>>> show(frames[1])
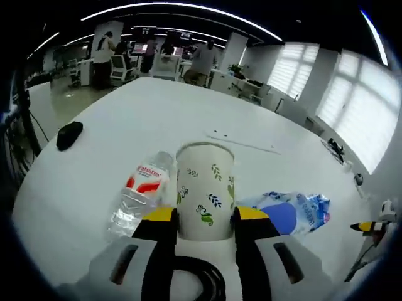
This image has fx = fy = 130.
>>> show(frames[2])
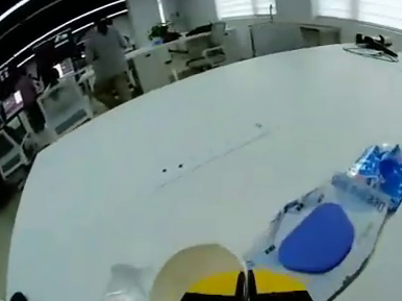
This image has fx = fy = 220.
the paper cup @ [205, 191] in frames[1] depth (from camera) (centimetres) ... 9.0
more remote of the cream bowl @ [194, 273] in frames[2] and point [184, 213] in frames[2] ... point [184, 213] in frames[2]
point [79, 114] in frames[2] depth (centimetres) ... 205.5
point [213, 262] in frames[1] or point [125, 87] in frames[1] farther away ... point [125, 87] in frames[1]
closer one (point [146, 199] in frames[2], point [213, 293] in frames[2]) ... point [213, 293] in frames[2]
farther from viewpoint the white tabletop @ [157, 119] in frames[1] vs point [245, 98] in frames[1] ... point [245, 98] in frames[1]
